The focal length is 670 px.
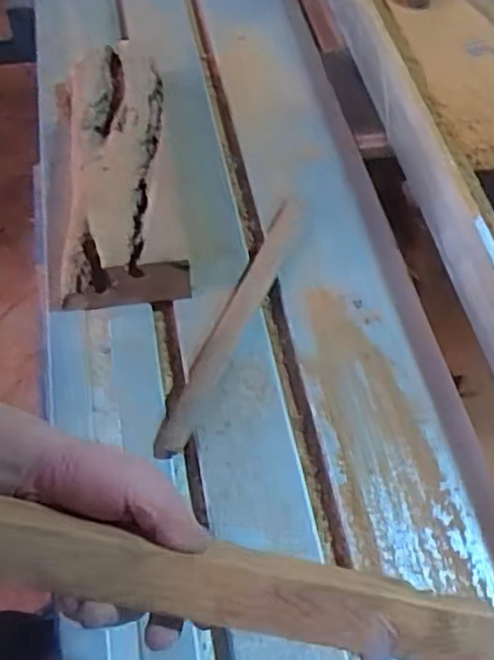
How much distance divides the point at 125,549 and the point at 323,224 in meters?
0.484

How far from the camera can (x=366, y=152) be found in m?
0.843

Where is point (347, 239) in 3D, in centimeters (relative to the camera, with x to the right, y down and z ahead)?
(10.8, -9.7, 72.3)

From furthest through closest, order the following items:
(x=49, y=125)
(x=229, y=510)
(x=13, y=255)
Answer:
(x=13, y=255)
(x=49, y=125)
(x=229, y=510)

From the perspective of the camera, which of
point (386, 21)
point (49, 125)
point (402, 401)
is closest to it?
point (402, 401)

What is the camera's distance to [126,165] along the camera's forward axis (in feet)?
2.270

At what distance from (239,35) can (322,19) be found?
127mm

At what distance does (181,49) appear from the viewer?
0.927 meters

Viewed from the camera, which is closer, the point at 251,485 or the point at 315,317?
the point at 251,485

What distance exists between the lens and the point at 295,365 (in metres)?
0.645

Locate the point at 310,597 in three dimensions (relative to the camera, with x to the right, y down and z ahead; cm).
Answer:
(3.5, 14.7, 35.6)

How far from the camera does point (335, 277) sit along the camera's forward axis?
2.266ft

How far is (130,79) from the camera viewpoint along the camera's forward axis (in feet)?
2.608

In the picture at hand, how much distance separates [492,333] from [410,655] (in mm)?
381

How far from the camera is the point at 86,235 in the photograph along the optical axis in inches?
25.83

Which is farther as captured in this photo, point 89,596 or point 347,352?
point 347,352

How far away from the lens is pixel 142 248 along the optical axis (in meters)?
0.640

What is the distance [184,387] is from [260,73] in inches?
19.17

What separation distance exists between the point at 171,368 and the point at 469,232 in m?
0.319

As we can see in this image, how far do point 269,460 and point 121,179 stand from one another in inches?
12.40

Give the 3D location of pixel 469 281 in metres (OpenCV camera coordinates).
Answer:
(0.229, -0.050, 0.682)

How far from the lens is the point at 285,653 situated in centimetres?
47.9
